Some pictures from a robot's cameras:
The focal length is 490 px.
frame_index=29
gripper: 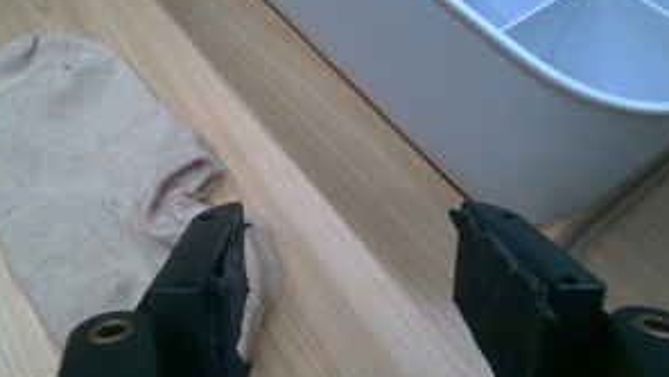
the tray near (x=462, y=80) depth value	15.5 centimetres
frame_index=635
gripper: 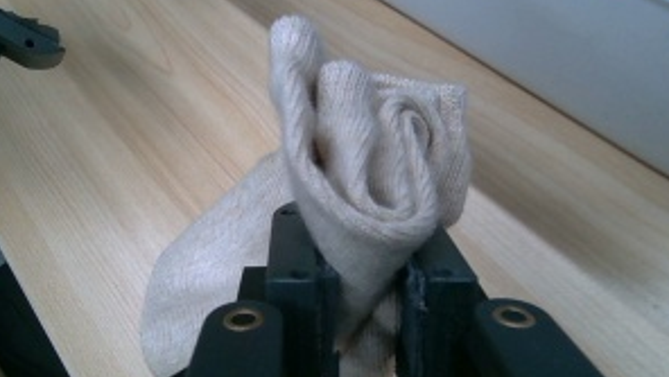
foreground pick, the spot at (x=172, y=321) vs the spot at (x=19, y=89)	the spot at (x=172, y=321)
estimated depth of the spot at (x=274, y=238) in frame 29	18.9 centimetres
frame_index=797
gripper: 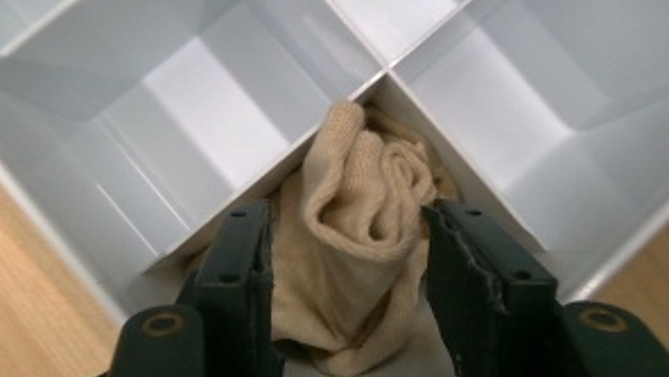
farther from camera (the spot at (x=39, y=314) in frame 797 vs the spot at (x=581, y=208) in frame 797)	the spot at (x=39, y=314) in frame 797
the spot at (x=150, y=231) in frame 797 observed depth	14.5 centimetres
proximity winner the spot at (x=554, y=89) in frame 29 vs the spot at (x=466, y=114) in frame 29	the spot at (x=554, y=89) in frame 29
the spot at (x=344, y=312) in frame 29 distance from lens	17.6 centimetres
